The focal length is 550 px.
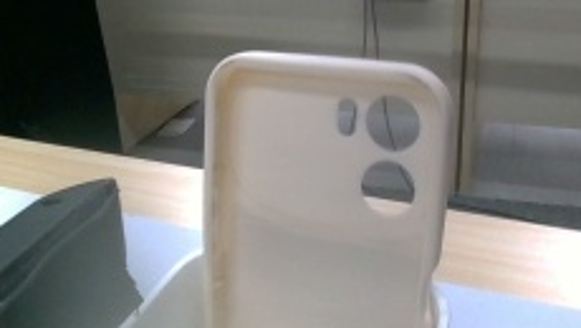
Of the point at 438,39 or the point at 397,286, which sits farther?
the point at 438,39

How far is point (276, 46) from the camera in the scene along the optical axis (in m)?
1.540

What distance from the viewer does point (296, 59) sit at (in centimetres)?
17.6

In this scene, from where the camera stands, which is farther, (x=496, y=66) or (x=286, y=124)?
(x=496, y=66)

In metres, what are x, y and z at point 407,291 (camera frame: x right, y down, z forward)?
(0.039, 0.042, 0.177)

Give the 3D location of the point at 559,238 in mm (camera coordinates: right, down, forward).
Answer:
(186, 51, 363)

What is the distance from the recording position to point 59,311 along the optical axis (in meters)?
0.075

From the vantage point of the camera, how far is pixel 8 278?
0.068 meters

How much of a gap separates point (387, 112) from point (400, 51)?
51.04 inches

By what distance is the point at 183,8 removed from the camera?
1604 mm

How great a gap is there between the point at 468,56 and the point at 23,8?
3.614 ft

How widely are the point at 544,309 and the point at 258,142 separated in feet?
0.638

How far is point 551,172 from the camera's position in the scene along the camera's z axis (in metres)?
1.515

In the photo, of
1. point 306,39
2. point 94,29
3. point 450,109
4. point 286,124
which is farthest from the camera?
point 306,39

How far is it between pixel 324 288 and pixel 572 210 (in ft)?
4.917

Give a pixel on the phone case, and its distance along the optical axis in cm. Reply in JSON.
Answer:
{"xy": [322, 276], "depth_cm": 18.9}

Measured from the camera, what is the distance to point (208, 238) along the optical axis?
0.201 m

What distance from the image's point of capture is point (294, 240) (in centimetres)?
19.1
